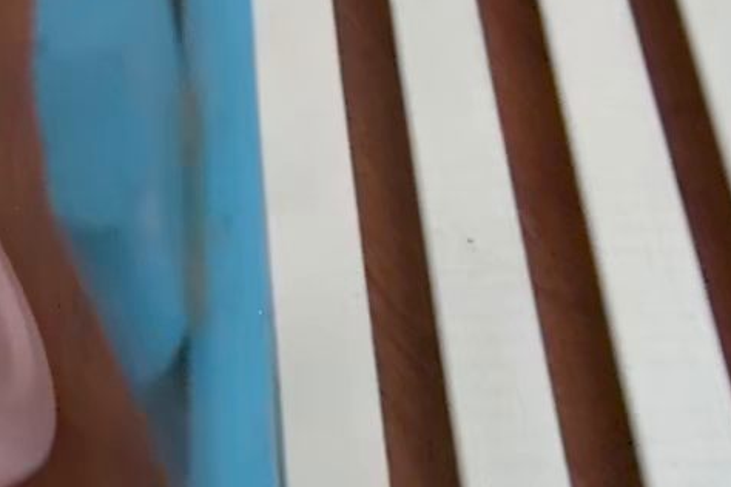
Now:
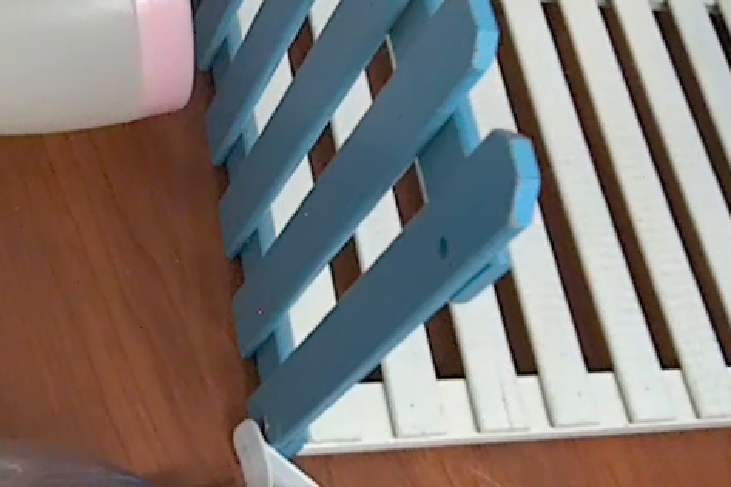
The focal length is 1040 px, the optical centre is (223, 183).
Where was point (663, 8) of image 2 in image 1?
out of view
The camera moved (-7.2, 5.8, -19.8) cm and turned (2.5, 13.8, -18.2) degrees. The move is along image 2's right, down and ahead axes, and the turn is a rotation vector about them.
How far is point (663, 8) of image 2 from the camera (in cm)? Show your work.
In image 1: out of view, so can't triangulate
Estimated depth ≈ 49.9 cm
